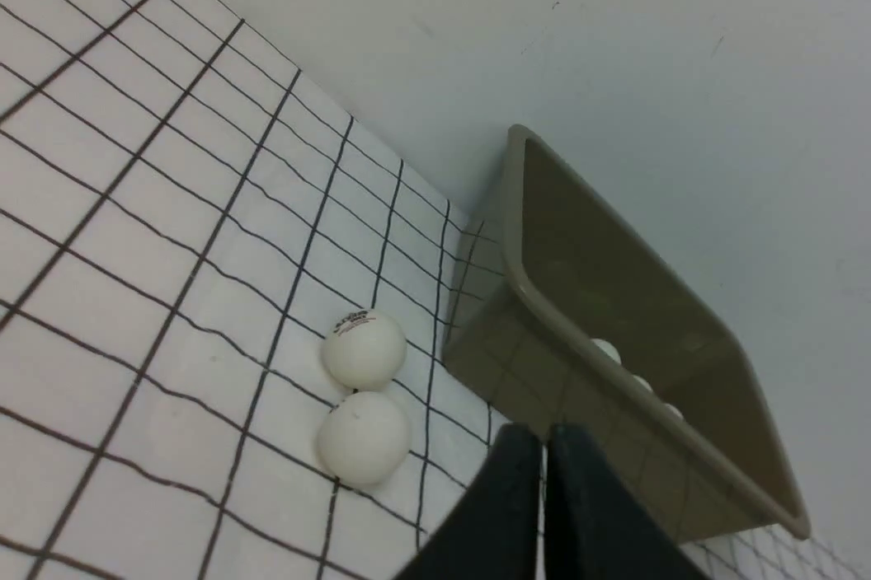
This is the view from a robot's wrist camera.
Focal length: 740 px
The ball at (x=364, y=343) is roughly 0.039 meters across.
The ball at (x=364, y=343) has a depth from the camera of 0.372 meters.
